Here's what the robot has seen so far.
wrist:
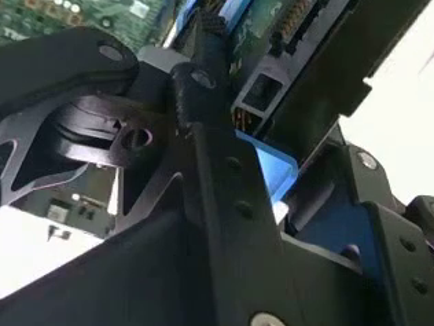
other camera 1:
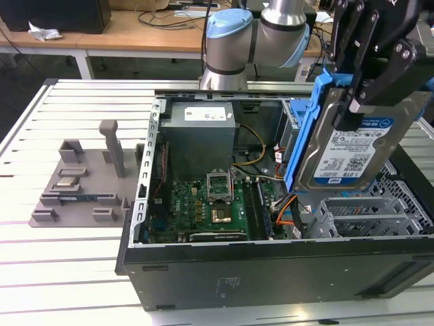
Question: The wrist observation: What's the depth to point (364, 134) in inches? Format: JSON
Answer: {"answer_in": 21.2}

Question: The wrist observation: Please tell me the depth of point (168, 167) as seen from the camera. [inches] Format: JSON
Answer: {"answer_in": 4.0}

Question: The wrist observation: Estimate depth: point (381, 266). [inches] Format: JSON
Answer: {"answer_in": 3.5}

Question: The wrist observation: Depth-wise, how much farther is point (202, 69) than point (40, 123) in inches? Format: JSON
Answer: {"answer_in": 0.9}

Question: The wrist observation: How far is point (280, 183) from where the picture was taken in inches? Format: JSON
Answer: {"answer_in": 5.0}

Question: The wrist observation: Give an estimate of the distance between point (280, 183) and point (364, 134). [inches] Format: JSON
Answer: {"answer_in": 17.1}

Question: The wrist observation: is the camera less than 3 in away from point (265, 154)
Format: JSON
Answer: {"answer": false}

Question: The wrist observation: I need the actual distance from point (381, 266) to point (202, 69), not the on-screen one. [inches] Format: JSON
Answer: {"answer_in": 2.2}

